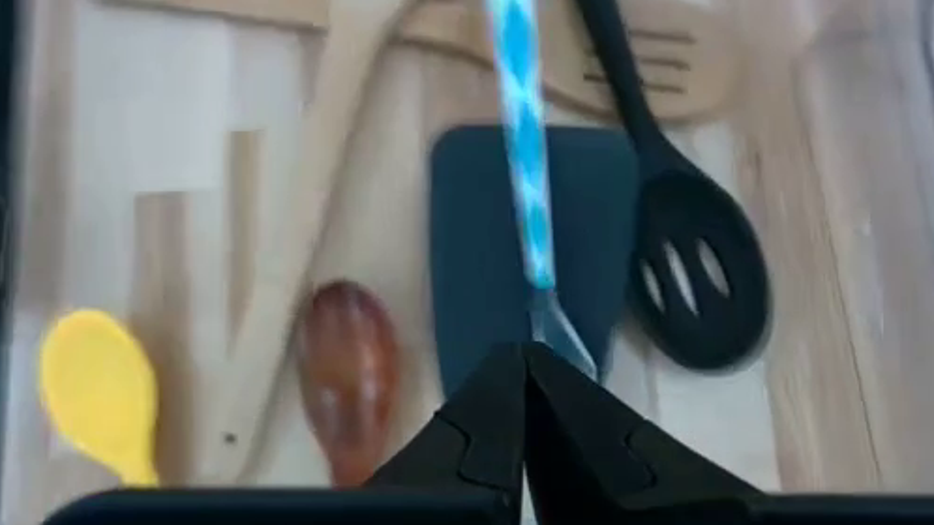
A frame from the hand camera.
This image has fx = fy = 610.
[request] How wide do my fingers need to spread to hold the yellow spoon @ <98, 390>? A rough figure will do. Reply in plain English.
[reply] 5cm or so.
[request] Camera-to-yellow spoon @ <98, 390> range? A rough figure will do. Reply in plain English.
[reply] I'd say 24cm.
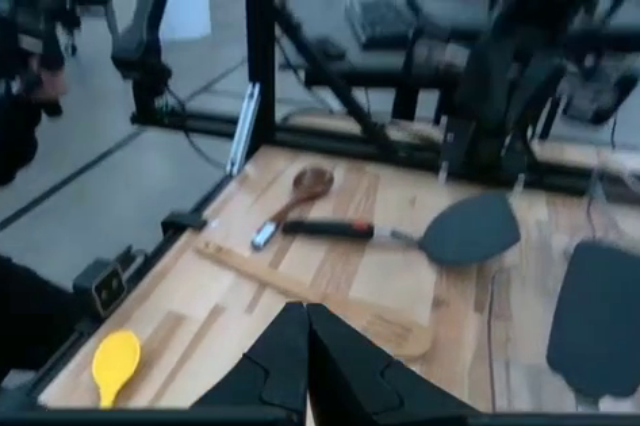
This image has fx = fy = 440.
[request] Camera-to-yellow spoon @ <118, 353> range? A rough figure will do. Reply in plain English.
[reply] I'd say 42cm.
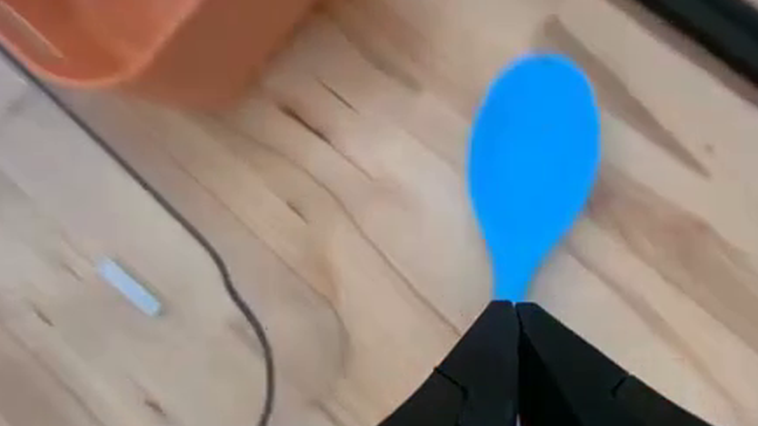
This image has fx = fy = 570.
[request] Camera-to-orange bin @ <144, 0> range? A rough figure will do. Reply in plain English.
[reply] I'd say 30cm.
